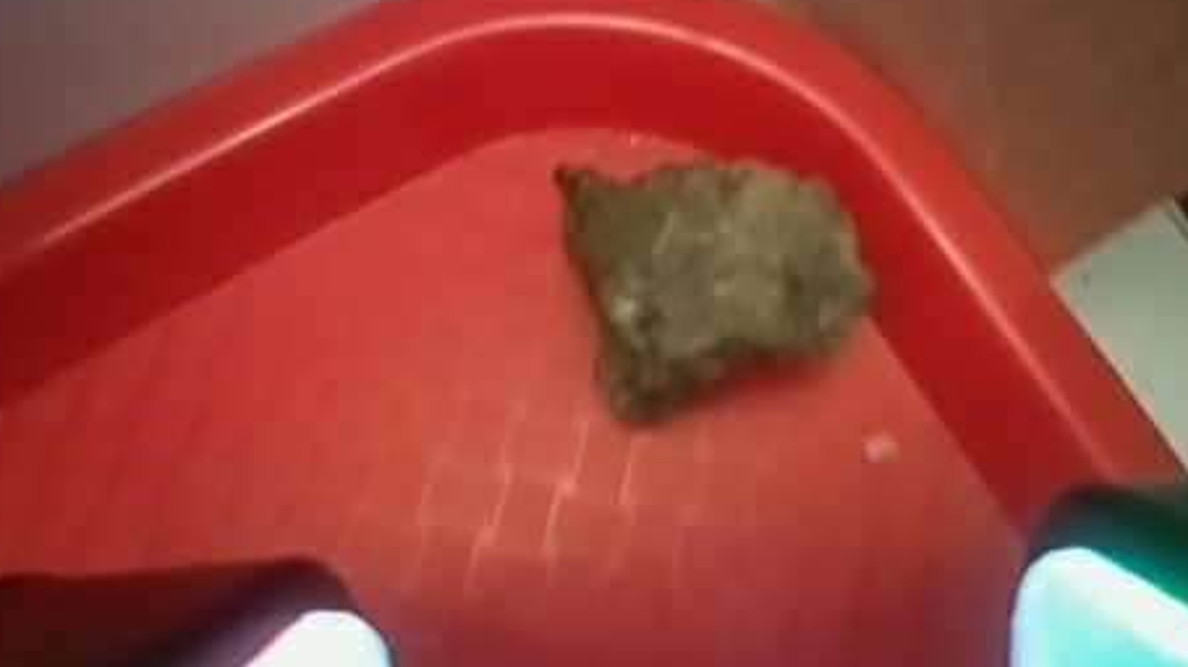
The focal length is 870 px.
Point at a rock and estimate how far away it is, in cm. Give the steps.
Position in the image: (713, 281)
Edge pixels: (693, 161), (746, 367)
Size in the image = sqrt((746 - 693)^2 + (367 - 161)^2) = 213 px
Physical size ≈ 2.5 cm
Distance from the camera = focal length * physical size / size in the image = 870 * 2.5 / 213 = 10.2 cm
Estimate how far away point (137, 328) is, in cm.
11.0
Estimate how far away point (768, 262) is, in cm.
9.8
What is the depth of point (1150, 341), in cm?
13.3
